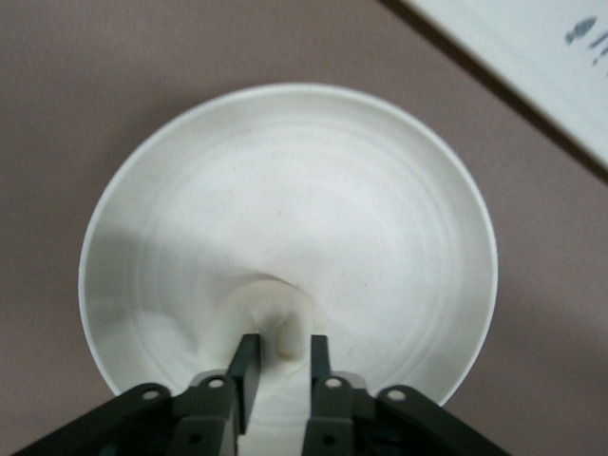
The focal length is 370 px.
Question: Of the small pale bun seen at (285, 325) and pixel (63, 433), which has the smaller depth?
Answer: pixel (63, 433)

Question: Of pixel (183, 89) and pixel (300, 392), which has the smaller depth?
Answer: pixel (183, 89)

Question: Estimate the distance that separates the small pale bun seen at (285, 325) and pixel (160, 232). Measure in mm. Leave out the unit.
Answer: 74

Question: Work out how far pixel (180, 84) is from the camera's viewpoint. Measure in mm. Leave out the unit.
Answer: 165

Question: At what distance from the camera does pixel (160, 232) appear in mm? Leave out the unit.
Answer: 175

